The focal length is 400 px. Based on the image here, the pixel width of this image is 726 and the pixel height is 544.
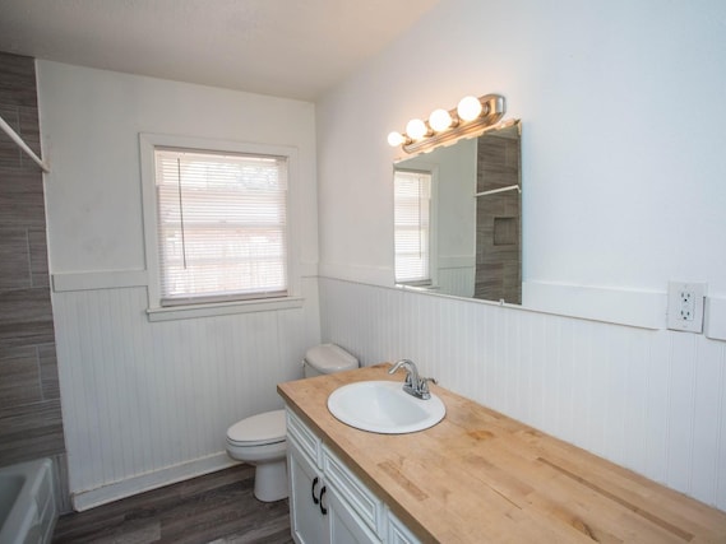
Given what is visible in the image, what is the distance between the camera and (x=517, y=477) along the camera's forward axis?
3.46ft

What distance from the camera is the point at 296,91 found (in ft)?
8.54

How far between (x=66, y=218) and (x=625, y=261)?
262 centimetres

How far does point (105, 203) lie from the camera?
7.59 feet

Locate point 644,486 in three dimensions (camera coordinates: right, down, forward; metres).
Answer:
(0.73, 0.55, 1.00)

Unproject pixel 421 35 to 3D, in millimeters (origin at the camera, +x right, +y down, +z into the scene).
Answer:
(263, -1053, 1753)

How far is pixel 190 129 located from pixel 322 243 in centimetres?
109

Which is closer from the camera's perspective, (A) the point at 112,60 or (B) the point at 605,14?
(B) the point at 605,14

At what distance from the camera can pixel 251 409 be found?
274 centimetres

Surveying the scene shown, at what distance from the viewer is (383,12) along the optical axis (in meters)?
1.71

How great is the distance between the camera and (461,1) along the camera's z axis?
1528 millimetres

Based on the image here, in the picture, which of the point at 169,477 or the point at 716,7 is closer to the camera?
the point at 716,7

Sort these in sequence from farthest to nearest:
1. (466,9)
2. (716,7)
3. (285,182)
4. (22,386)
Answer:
1. (285,182)
2. (22,386)
3. (466,9)
4. (716,7)

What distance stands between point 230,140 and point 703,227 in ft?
8.11

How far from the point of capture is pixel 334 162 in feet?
8.52

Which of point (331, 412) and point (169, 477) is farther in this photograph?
point (169, 477)

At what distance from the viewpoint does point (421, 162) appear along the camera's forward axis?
1.78 m

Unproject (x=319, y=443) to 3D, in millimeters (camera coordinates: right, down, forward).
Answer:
(-157, 633, 1468)

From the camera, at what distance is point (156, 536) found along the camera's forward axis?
2061mm

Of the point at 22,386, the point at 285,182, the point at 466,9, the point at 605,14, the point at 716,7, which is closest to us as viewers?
the point at 716,7

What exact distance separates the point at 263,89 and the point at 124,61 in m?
0.75

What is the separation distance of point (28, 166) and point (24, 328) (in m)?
0.84

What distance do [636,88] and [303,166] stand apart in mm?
2163
